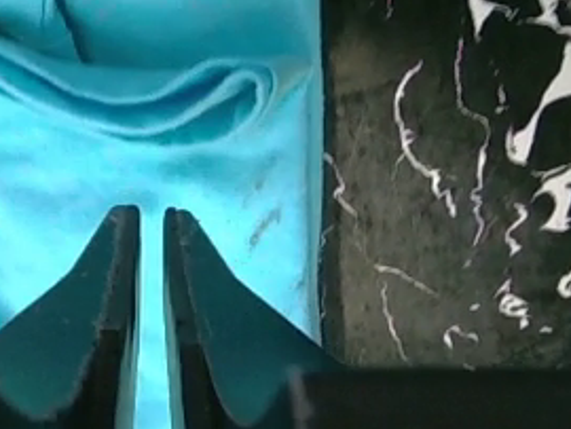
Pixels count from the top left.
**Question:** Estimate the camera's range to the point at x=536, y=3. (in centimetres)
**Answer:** 18.9

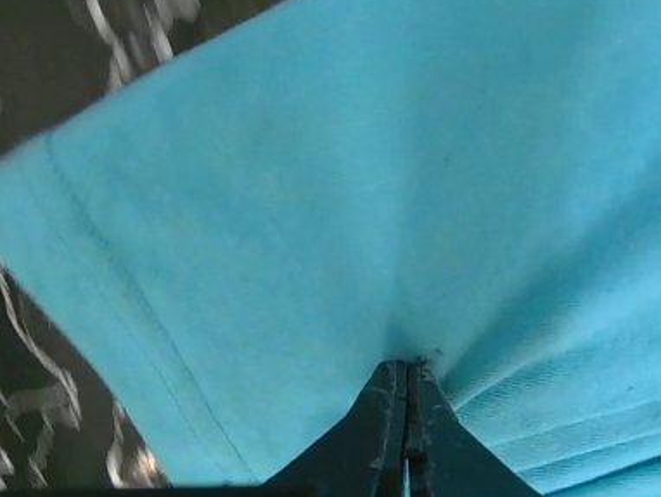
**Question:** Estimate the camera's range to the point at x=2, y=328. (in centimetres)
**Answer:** 16.7

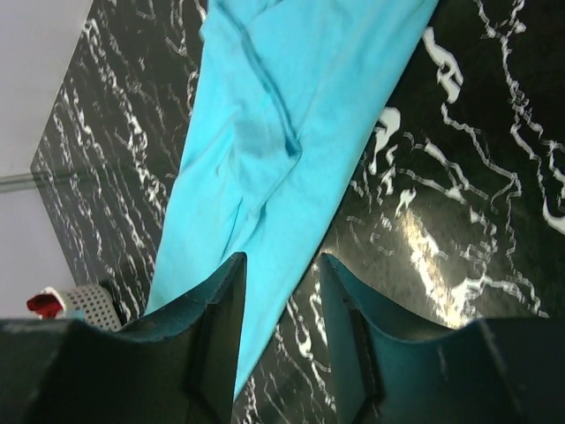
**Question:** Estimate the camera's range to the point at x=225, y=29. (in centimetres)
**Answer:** 31.9

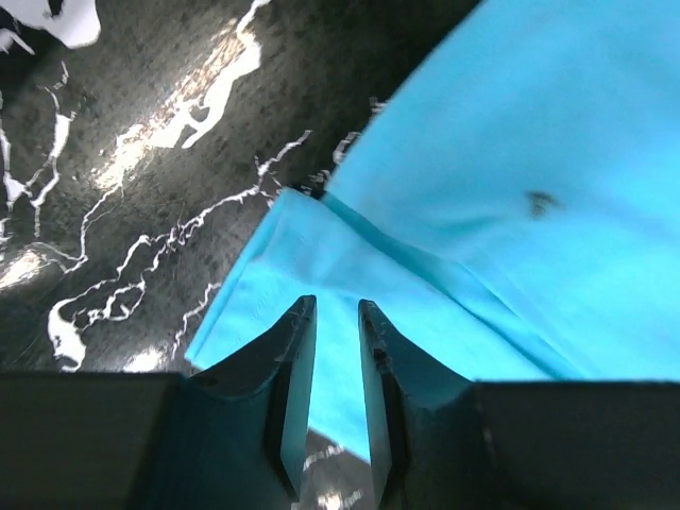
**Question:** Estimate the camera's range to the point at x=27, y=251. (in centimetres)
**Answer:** 17.0

